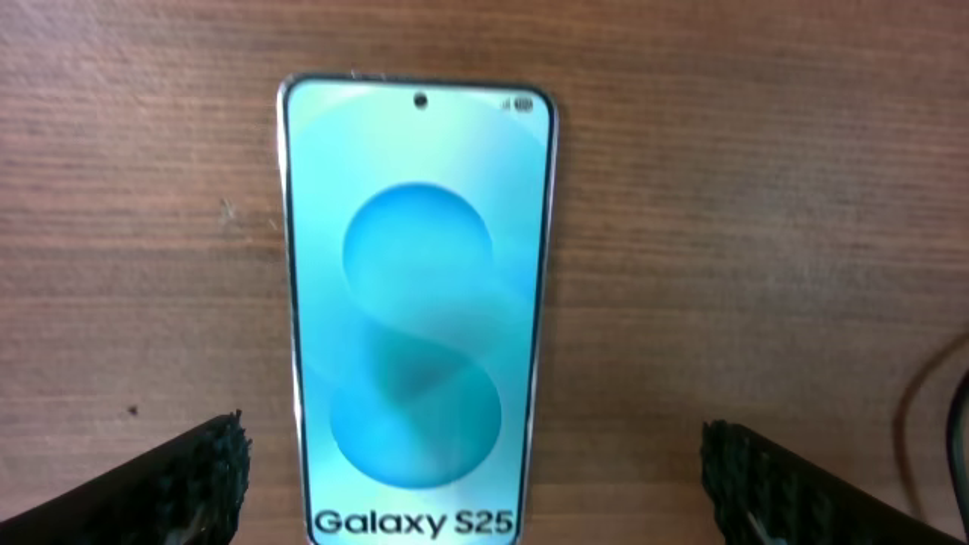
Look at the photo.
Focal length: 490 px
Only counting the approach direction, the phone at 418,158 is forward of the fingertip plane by 5.8 cm.
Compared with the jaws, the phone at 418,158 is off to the left.
